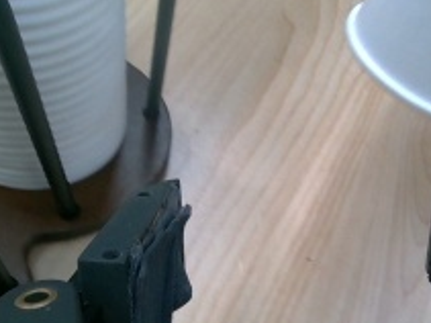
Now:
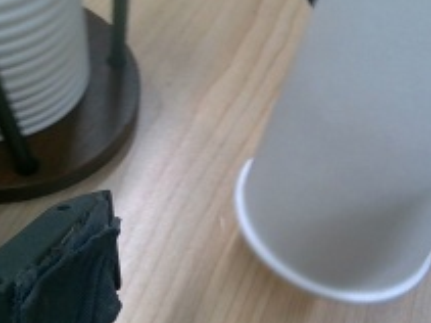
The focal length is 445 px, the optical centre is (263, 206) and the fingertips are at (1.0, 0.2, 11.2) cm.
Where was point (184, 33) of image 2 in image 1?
[213, 82]
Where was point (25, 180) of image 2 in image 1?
[67, 224]
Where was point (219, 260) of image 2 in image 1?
[237, 302]
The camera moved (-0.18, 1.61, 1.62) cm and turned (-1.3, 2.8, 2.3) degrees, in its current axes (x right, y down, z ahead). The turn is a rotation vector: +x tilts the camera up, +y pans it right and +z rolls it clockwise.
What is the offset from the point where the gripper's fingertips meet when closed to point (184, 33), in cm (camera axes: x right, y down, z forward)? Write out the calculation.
In image 1: (213, 82)
Lens distortion: small
With the camera's turn undone = (213, 82) rotated by (1.3, -2.8, -2.3) degrees = (185, 73)
Parallax in y = 73 - 33 = 40 px
Pixels from centre = 73 - 206 = -133 px
Depth = (focal length * move down - pixels from centre * move ahead) / parallax = (445 * 1.61 - (-133) * 1.62) / 40 = (716.45 - (-215.46)) / 40 = 931.91 / 40 = 23.3 cm
Right of the camera = (x - centre x) * depth / focal length = (184 - 263) * 23.3 / 445 = -4.1 cm
Down from the camera = (y - centre y) * depth / focal length = (33 - 206) * 23.3 / 445 = -9.1 cm
Offset = (right, down, depth) - fingertips = (-4.1, -9.1, 23.3) - (1.0, 0.2, 11.2) = (-5.1, -9.3, 12.1) cm
Would the fingertips close on that exact spot? no
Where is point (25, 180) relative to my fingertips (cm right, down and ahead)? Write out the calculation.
In image 1: (67, 224)
Lens distortion: small
With the camera's turn undone = (67, 224) rotated by (1.3, -2.8, -2.3) degrees = (41, 223)
Parallax in y = 223 - 180 = 43 px
Pixels from centre = 223 - 206 = 17 px
Depth = (focal length * move down - pixels from centre * move ahead) / parallax = (445 * 1.61 - 17 * 1.62) / 43 = (716.45 - 27.54) / 43 = 688.91 / 43 = 16.0 cm
Right of the camera = (x - centre x) * depth / focal length = (25 - 263) * 16.0 / 445 = -8.6 cm
Down from the camera = (y - centre y) * depth / focal length = (180 - 206) * 16.0 / 445 = -0.9 cm
Offset = (right, down, depth) - fingertips = (-8.6, -0.9, 16.0) - (1.0, 0.2, 11.2) = (-9.6, -1.1, 4.8) cm
Would the fingertips close on that exact spot? no
